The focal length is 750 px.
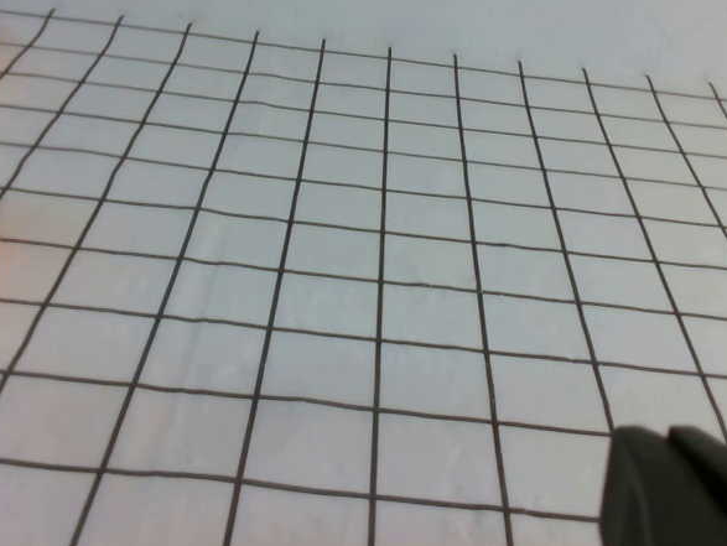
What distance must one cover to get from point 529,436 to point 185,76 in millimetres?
294

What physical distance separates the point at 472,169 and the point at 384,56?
0.417 ft

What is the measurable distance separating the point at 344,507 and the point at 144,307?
119 millimetres

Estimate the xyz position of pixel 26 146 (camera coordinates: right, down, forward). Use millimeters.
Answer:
(-169, -64, 378)

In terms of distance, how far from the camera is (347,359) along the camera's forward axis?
30.3 cm

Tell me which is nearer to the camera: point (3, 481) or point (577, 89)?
point (3, 481)

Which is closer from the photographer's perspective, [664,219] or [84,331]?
[84,331]

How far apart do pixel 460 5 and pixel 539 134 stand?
108 millimetres

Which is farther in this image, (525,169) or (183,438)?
(525,169)

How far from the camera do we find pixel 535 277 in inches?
14.01

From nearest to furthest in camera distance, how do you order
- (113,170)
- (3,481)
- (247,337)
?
1. (3,481)
2. (247,337)
3. (113,170)

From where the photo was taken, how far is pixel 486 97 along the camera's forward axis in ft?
1.559

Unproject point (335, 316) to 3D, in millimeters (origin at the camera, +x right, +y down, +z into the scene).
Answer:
(-12, 19, 320)

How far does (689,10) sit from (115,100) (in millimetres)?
364

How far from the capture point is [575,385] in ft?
1.017

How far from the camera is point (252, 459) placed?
0.264 meters

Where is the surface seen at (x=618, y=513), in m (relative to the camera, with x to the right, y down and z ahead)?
(0.036, 0.034, 0.105)

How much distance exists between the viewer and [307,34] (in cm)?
50.1

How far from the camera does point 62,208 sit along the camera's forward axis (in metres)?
0.347

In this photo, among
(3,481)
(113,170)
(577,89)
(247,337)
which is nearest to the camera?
(3,481)

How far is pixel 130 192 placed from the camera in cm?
36.2

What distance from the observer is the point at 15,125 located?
38.9cm

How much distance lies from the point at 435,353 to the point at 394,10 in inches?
10.81
